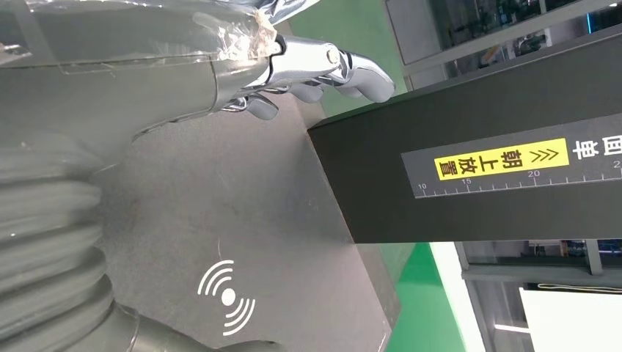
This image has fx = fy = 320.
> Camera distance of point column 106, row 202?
Roughly 0.170 m.
